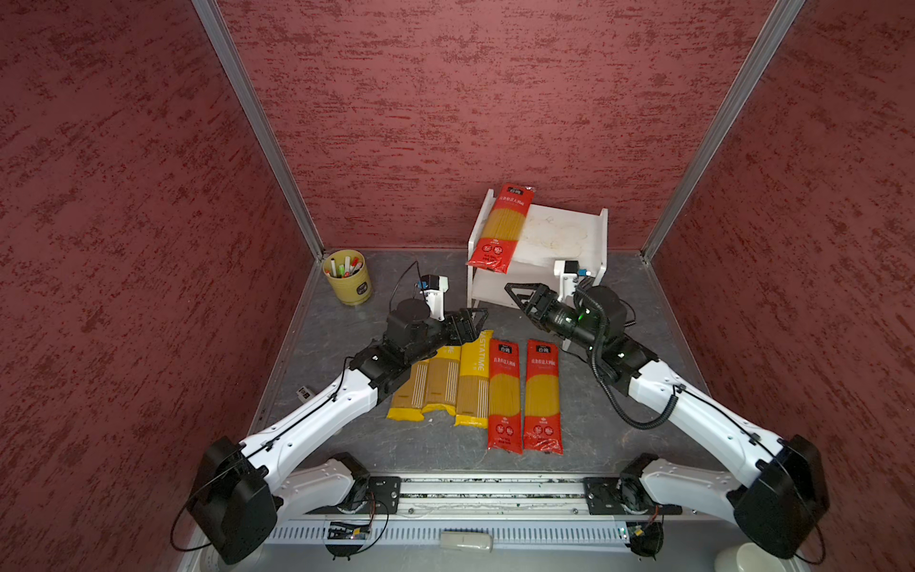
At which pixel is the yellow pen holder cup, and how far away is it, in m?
(346, 269), 1.027 m
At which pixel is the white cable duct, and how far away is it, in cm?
(369, 536), 71.1 cm
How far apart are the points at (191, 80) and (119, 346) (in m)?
0.532
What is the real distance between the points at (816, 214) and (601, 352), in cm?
52.5
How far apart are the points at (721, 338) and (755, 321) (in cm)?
12.0
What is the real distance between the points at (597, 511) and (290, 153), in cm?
118.7
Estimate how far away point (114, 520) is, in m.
0.550
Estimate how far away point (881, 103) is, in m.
0.568
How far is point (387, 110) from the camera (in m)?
0.878
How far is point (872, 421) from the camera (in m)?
0.575
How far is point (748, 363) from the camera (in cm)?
83.1
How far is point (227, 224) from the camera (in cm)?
79.7
